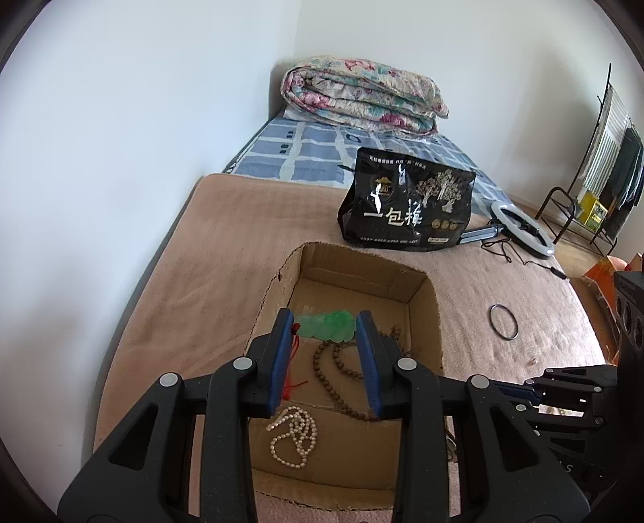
What is the distance between pixel (x=156, y=342) and pixel (x=333, y=251), measured point to point? I need it in meters. Use a full sentence. The distance from pixel (x=156, y=342) to pixel (x=333, y=251) is 0.239 m.
Which has the larger distance to the camera, pixel (x=416, y=402) or pixel (x=439, y=345)? Use a full sentence. Between pixel (x=416, y=402) and pixel (x=439, y=345), the one lying at greater depth is pixel (x=439, y=345).
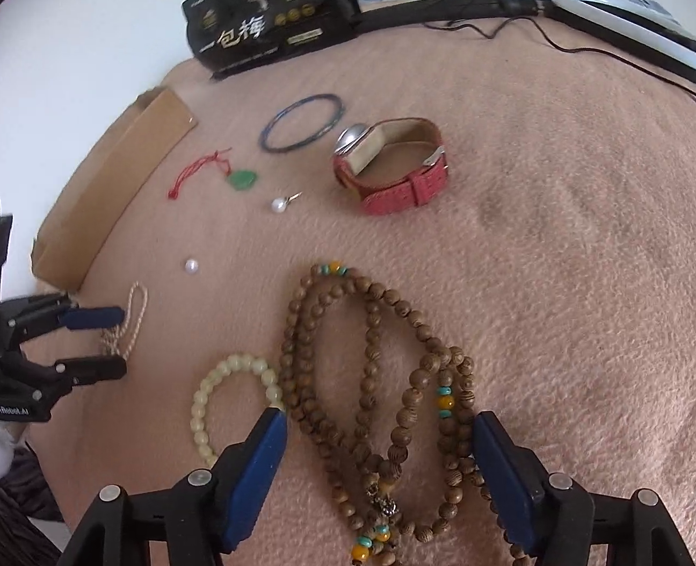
What is the distance between pixel (x=220, y=336) and pixel (x=368, y=122), measured point to point? I need it in meters. Use a full sentence. The distance from pixel (x=220, y=336) to pixel (x=368, y=122) is 0.164 m.
Which has the larger distance to the camera, pixel (x=538, y=202) or pixel (x=368, y=122)? Use a full sentence. Between pixel (x=538, y=202) and pixel (x=368, y=122), the one lying at greater depth is pixel (x=368, y=122).
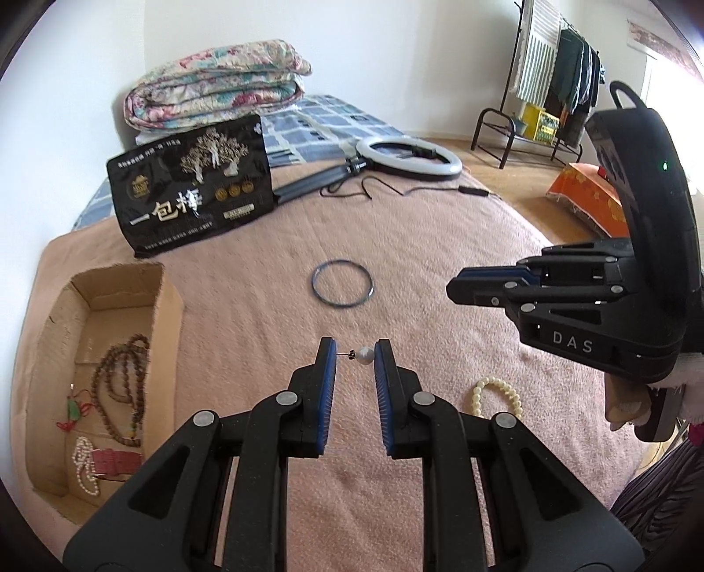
What is the distance between pixel (x=505, y=383) and pixel (x=236, y=323), measured point to point? I need it in meters. Use a full sentence. The distance from pixel (x=505, y=383) to pixel (x=236, y=323) is 0.282 m.
Which has the larger distance to the camera, pixel (x=466, y=239) or pixel (x=288, y=107)? Use a full sentence. Between pixel (x=466, y=239) and pixel (x=288, y=107), the one lying at greater depth is pixel (x=288, y=107).
